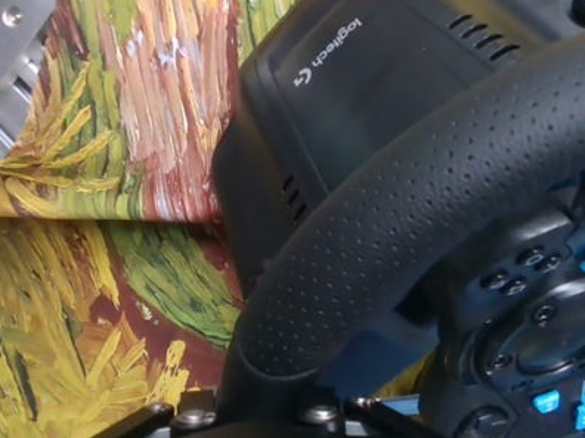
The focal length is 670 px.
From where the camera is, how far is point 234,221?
1.200ft

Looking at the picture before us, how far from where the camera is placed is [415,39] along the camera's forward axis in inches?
12.52

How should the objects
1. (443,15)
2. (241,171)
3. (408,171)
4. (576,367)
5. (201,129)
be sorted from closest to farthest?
(408,171) < (576,367) < (443,15) < (241,171) < (201,129)

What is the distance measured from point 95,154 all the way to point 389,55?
0.884 ft

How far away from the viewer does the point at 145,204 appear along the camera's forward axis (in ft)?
1.547

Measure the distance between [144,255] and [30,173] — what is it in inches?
4.21

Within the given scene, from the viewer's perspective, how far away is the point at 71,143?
513 millimetres

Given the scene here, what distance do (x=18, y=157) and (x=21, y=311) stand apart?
0.416 ft

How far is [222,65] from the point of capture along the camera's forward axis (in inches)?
18.41

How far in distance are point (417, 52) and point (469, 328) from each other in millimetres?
136

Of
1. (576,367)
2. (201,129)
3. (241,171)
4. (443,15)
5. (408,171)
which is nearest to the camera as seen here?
(408,171)

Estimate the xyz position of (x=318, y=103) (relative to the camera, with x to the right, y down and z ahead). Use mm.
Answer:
(13, -58, 337)

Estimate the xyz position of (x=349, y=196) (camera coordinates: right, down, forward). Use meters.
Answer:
(0.016, -0.006, 0.189)

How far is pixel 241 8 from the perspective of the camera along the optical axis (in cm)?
46.1

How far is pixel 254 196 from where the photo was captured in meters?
0.351

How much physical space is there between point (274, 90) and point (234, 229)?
0.079 m

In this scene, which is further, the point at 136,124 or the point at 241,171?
the point at 136,124

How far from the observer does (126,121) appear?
19.63 inches

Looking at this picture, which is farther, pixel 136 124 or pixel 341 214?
pixel 136 124

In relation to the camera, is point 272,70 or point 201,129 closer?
point 272,70

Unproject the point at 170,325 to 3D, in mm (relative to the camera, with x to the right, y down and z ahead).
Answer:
(-92, 80, 499)

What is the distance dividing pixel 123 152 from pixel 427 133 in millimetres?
355

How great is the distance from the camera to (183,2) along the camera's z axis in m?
0.471
